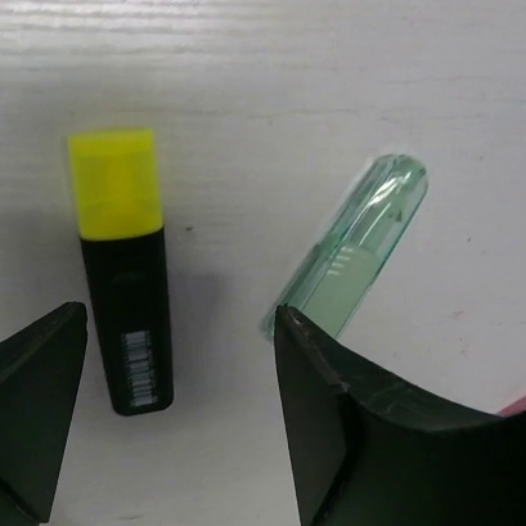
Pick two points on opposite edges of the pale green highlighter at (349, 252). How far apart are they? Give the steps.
Actual size ≈ 2.6 cm
Opposite edges: (323, 235), (379, 272)
Size in the image = √((379 - 323)² + (272 - 235)²) = 67 px
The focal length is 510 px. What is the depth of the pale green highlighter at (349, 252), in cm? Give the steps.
Depth = focal length × actual size / size in the image = 510 × 2.6 / 67 = 19.8 cm
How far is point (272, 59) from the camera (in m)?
0.164
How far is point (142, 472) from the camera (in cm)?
21.5
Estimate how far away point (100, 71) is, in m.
0.155
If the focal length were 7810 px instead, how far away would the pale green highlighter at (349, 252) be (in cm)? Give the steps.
Depth = focal length × actual size / size in the image = 7810 × 2.6 / 67 = 303.1 cm
